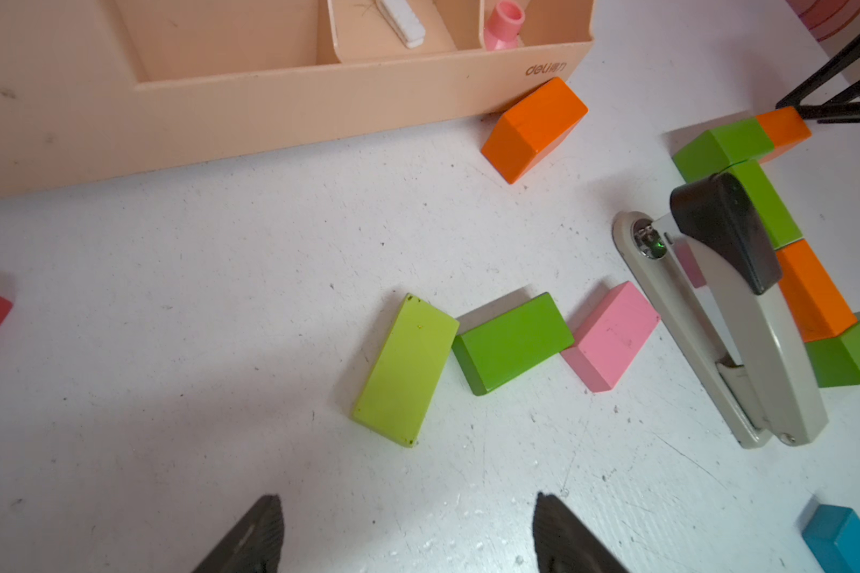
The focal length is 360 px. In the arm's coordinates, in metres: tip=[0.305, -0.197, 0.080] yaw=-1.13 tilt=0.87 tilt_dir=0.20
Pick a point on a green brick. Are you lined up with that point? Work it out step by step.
Green brick: pixel (520, 338)
Spot straight below the gripper: (363, 494)
Error right in the image ≈ 0.072 m
Error up in the image ≈ 0.066 m
Image right, in the arm's axes = (cos(yaw), sin(yaw)) = (cos(-1.13), sin(-1.13)) = (0.427, -0.904)
Image up, in the arm's axes = (-sin(yaw), cos(yaw)) = (0.904, 0.427)
Move = error right × image right + error up × image up = 0.072 × (0.427, -0.904) + 0.066 × (0.904, 0.427) = (0.090, -0.037) m
Goal = tip + move = (0.305, -0.197) + (0.090, -0.037) = (0.395, -0.234) m
Length of the move = √(0.090² + (-0.037)²) = 0.097 m
Lined up (within 0.02 m)? 0.097 ≥ 0.02, so no
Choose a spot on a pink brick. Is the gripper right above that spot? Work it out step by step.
Pink brick: pixel (613, 334)
Spot straight below the gripper: (363, 494)
Error right in the image ≈ 0.129 m
Error up in the image ≈ 0.073 m
Image right, in the arm's axes = (cos(yaw), sin(yaw)) = (cos(-1.13), sin(-1.13)) = (0.427, -0.904)
Image up, in the arm's axes = (-sin(yaw), cos(yaw)) = (0.904, 0.427)
Move = error right × image right + error up × image up = 0.129 × (0.427, -0.904) + 0.073 × (0.904, 0.427) = (0.121, -0.085) m
Goal = tip + move = (0.305, -0.197) + (0.121, -0.085) = (0.426, -0.282) m
Length of the move = √(0.121² + (-0.085)²) = 0.148 m
Lined up (within 0.02 m)? 0.148 ≥ 0.02, so no
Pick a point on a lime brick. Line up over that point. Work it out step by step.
Lime brick: pixel (735, 143)
Spot straight below the gripper: (363, 494)
Error right in the image ≈ 0.250 m
Error up in the image ≈ 0.209 m
Image right, in the arm's axes = (cos(yaw), sin(yaw)) = (cos(-1.13), sin(-1.13)) = (0.427, -0.904)
Image up, in the arm's axes = (-sin(yaw), cos(yaw)) = (0.904, 0.427)
Move = error right × image right + error up × image up = 0.250 × (0.427, -0.904) + 0.209 × (0.904, 0.427) = (0.296, -0.137) m
Goal = tip + move = (0.305, -0.197) + (0.296, -0.137) = (0.601, -0.334) m
Length of the move = √(0.296² + (-0.137)²) = 0.326 m
Lined up to begin with (within 0.02 m)? 0.326 ≥ 0.02, so no
